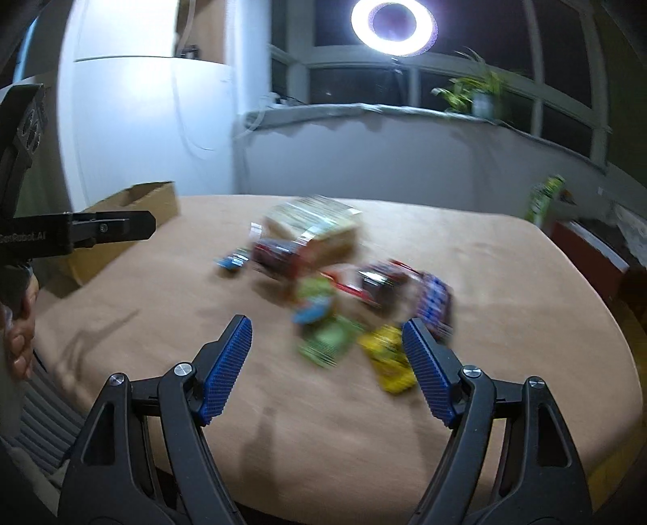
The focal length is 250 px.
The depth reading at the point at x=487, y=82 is 53.7 cm.
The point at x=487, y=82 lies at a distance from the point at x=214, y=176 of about 97.4 cm.
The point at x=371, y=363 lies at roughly 15.0 cm from the camera.
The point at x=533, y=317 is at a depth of 16.4 cm.
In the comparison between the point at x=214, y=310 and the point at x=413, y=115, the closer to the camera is the point at x=214, y=310.
